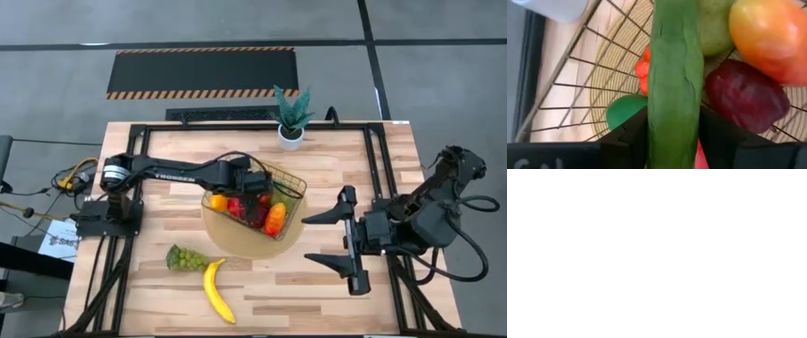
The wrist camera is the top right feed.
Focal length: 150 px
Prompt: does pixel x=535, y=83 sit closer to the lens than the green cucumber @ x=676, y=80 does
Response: no

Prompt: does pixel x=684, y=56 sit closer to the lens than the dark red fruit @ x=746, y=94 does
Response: yes

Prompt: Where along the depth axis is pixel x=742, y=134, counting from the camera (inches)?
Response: Approximately 2.5 in.

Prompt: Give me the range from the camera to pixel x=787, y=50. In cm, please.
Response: 12.0 cm.

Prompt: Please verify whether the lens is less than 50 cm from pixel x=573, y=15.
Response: yes

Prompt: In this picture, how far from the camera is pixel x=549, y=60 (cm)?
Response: Close to 30.6 cm.

